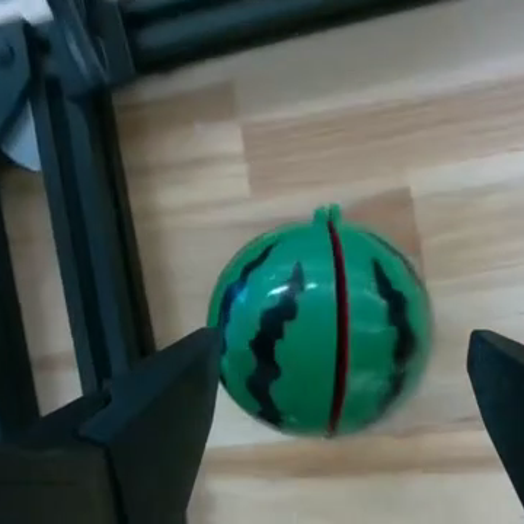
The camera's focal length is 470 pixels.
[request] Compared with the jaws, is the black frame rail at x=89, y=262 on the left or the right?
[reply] left
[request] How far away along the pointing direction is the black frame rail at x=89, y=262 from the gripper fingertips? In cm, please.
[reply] 5.6 centimetres
